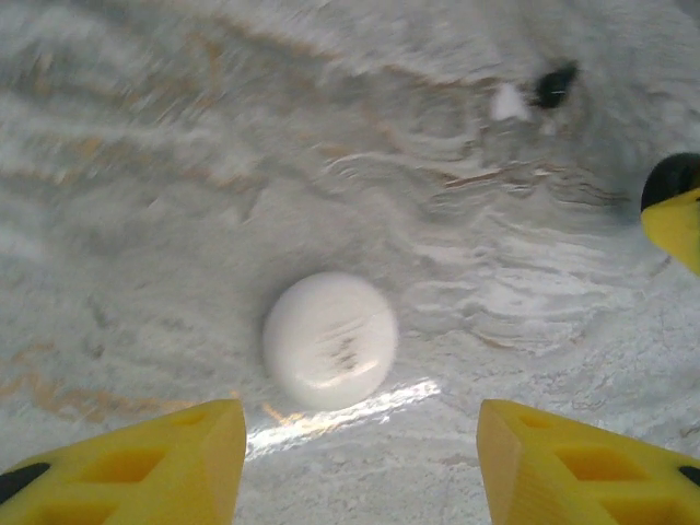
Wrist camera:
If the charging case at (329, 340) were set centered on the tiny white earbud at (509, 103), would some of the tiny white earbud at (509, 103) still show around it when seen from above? no
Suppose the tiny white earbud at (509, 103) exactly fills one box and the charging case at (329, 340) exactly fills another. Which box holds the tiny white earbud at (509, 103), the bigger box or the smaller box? the smaller box
